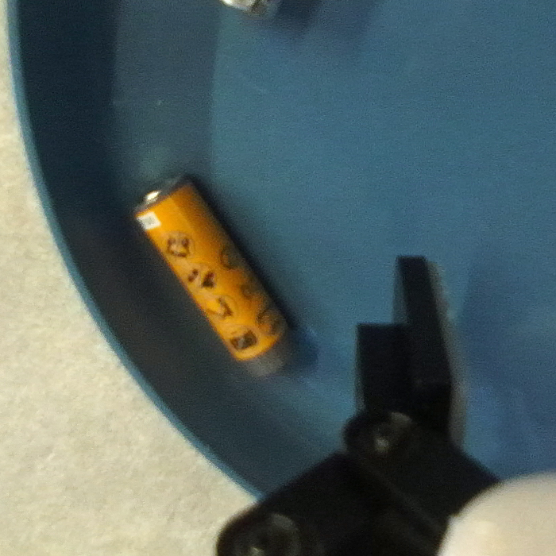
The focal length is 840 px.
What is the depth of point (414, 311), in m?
0.126
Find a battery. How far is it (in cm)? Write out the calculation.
Pixel: (183, 227)
Edge pixels: (157, 190), (279, 369)
Span in pixels = sqrt((279 - 157)^2 + (369 - 190)^2) = 217 px
True span ≈ 4.9 cm
Distance = focal length * true span / span in pixels = 840 * 4.9 / 217 = 19.0 cm
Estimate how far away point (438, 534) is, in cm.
9.0
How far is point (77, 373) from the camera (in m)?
0.216
